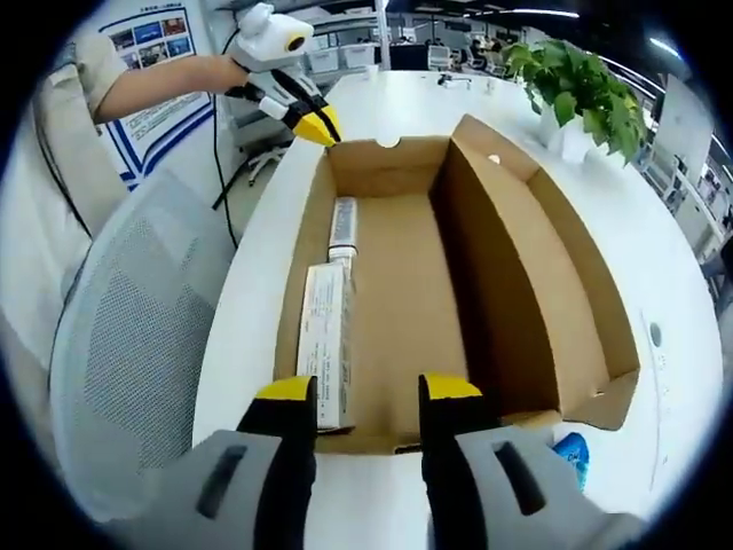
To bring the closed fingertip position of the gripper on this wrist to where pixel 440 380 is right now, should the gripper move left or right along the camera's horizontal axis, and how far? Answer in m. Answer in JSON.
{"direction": "right", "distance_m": 0.020}

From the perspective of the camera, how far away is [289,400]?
85mm

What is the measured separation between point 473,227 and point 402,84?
3.202ft

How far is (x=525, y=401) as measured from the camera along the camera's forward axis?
11.1 centimetres

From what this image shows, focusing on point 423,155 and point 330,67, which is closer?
point 423,155

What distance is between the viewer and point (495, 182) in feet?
0.687

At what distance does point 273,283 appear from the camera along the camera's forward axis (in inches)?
10.12

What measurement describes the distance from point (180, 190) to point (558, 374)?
40.2cm

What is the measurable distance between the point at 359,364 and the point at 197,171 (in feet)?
6.244

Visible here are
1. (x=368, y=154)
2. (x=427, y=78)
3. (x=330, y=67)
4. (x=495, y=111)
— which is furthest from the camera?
(x=330, y=67)

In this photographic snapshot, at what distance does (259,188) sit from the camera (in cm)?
177.8

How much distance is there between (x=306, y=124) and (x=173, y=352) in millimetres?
297

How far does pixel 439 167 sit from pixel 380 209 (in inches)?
3.68

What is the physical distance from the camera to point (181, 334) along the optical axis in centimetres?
21.6

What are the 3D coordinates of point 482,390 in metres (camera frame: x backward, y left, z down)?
(-0.166, -0.096, 0.099)

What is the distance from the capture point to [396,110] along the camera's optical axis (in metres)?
0.556

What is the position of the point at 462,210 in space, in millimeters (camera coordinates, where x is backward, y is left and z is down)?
(-236, -100, -64)

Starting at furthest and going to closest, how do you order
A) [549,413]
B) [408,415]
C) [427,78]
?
[427,78], [408,415], [549,413]

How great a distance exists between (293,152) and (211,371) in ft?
1.419

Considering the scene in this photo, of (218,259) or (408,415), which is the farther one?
(218,259)

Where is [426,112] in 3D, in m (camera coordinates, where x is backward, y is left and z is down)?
(-0.533, -0.158, -0.424)

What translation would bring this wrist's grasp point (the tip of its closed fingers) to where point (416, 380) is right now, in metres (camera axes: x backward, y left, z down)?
(-0.053, -0.029, 0.035)

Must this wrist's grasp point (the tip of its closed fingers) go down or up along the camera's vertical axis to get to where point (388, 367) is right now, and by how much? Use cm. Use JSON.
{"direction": "down", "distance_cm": 2.6}

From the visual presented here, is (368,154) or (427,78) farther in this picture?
(427,78)

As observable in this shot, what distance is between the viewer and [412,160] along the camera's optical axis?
10.63 inches

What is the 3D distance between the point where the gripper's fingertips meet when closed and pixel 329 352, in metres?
0.038

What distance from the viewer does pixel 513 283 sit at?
146 millimetres
